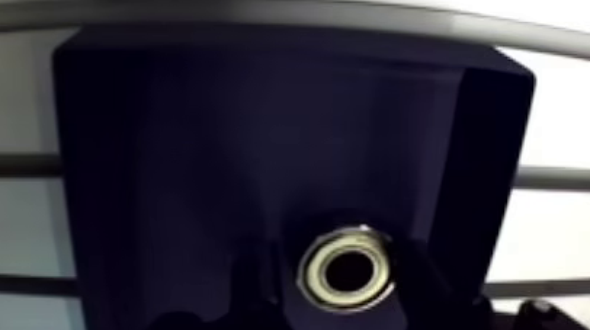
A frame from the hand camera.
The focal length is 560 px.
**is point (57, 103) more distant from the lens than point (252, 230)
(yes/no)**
No.

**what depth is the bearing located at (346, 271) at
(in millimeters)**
180

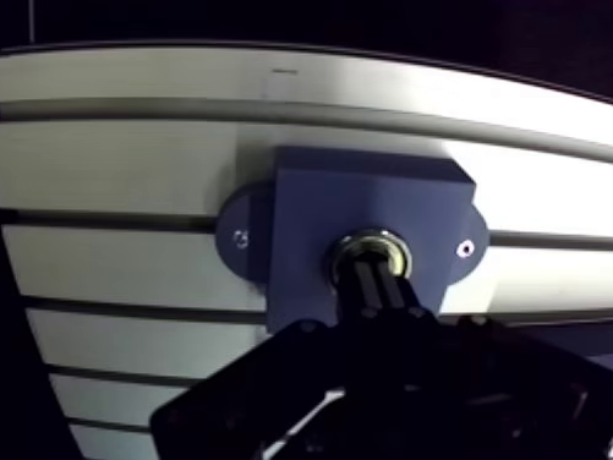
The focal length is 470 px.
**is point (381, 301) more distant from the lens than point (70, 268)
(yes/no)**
No.

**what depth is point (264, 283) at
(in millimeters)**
199

